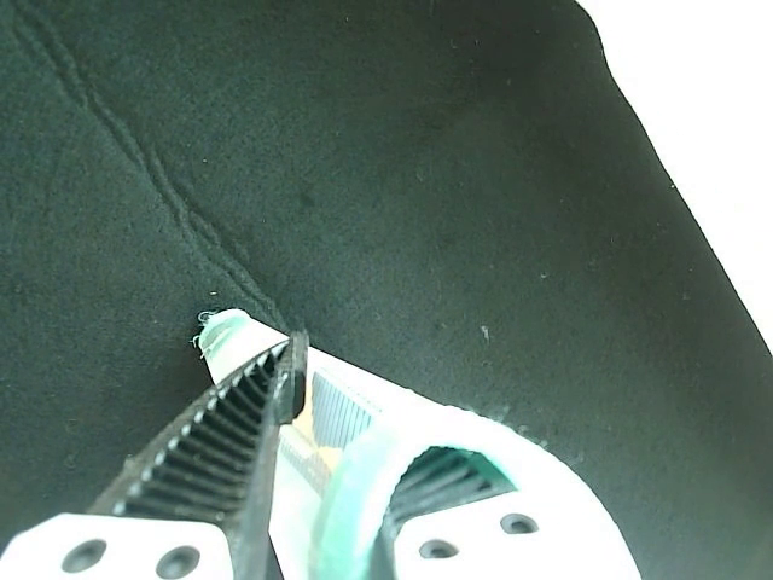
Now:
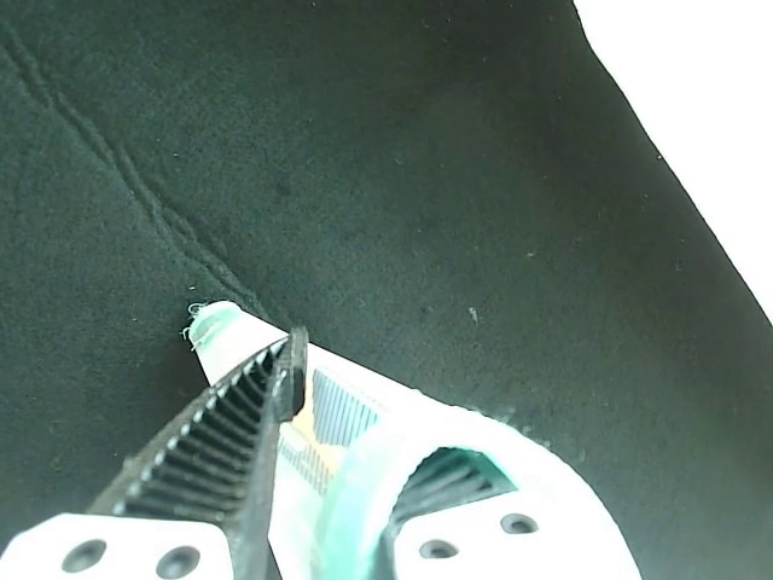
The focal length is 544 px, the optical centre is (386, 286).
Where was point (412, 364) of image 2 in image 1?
[424, 378]
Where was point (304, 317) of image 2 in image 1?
[321, 327]
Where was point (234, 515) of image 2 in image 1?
on the gripper
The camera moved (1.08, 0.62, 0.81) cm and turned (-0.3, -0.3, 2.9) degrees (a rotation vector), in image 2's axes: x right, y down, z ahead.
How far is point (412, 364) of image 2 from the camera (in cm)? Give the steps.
Match in image 1: (424, 378)
Lens distortion: small
Without the rotation = (424, 378) rotated by (0.3, 0.3, -2.9) degrees = (431, 373)
Shift in x = 431 - 412 = 19 px
Pixels from centre = 431 - 386 = 45 px
Depth = (focal length × move right - pixels from centre × move ahead) / shift = (544 × 1.08 - 45 × 0.81) / 19 = (587.52 - 36.45) / 19 = 551.07 / 19 = 29.0 cm
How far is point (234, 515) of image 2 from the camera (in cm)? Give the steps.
Match in image 1: it moves with the camera, so can't triangulate
Estimated depth ≈ 8.5 cm
